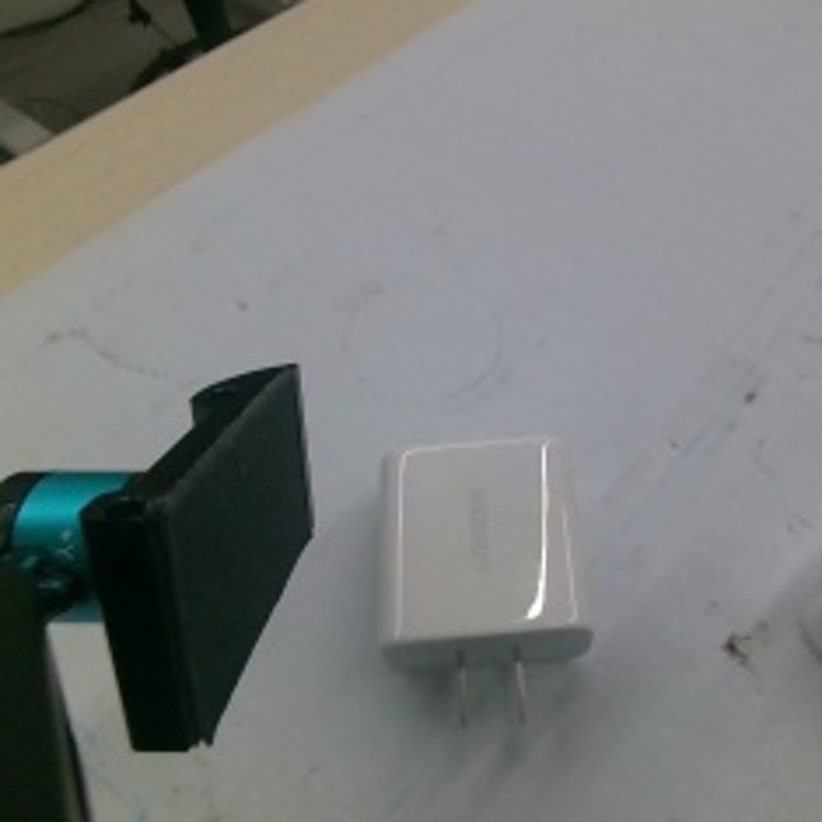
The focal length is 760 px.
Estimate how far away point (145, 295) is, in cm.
24.8
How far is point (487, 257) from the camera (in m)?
0.26
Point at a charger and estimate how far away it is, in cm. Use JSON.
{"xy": [477, 582], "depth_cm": 16.7}
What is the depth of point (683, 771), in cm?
17.0
